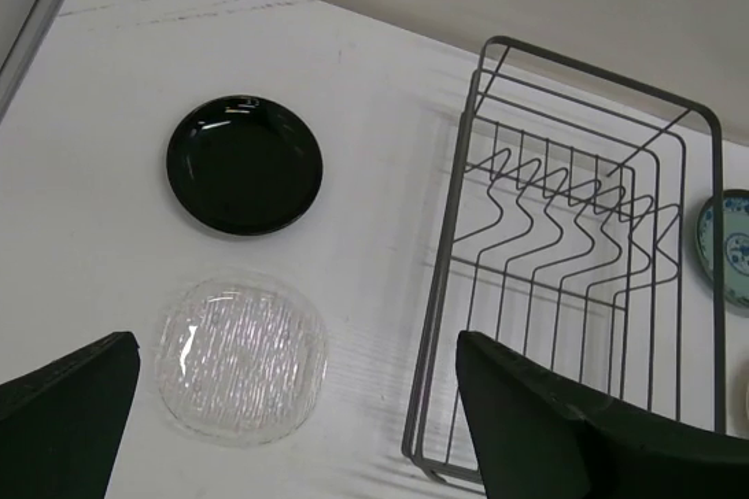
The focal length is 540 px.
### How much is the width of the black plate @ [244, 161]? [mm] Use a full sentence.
The width across the black plate @ [244, 161] works out to 146 mm.

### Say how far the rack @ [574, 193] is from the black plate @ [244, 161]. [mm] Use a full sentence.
In the real scene, the rack @ [574, 193] and the black plate @ [244, 161] are separated by 361 mm, point to point.

